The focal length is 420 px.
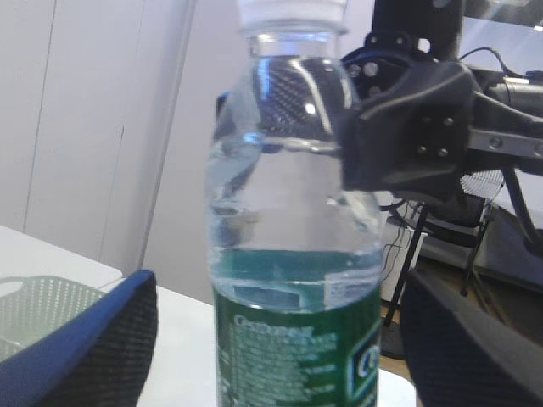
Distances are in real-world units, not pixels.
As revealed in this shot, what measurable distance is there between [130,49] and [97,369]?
1710 millimetres

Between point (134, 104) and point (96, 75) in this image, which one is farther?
point (134, 104)

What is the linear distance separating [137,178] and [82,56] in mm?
623

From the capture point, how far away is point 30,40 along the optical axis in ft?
3.95

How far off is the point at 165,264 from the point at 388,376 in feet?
5.07

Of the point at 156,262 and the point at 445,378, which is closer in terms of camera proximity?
the point at 445,378

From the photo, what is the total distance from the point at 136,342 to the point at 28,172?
1419 millimetres

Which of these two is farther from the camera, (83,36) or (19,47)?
(83,36)

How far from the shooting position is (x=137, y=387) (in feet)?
0.34

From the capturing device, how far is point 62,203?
149.4 cm

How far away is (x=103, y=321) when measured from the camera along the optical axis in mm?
89

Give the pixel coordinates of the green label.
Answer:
(293,356)

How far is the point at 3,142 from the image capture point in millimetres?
1209

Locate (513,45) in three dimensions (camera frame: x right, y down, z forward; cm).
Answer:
(160.6, -95.7, 279.6)

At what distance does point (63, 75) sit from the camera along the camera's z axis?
1344 mm

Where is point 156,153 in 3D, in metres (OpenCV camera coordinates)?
(-0.546, -0.168, 1.979)

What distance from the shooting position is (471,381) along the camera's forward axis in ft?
0.27

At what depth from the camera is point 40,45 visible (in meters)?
1.24
